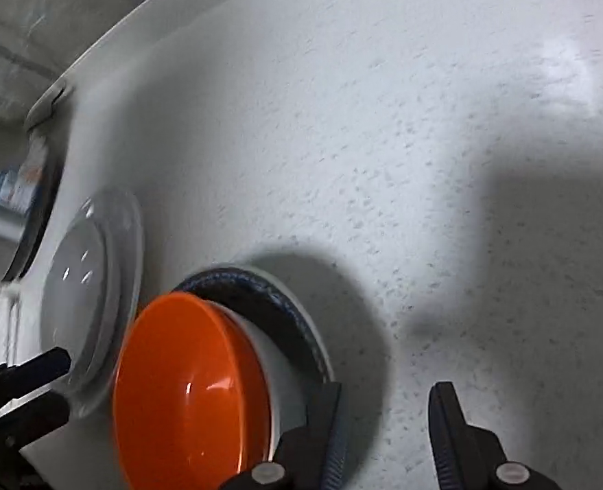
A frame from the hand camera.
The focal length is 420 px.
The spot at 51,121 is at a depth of 28.9 in.
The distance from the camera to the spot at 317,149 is 10.3 in.
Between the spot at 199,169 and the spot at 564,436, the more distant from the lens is the spot at 199,169.
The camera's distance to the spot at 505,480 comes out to 2.5 in.
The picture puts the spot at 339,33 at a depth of 11.5 in.
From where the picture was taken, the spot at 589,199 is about 6.2 in away.
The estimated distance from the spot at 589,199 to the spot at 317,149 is 6.4 in.
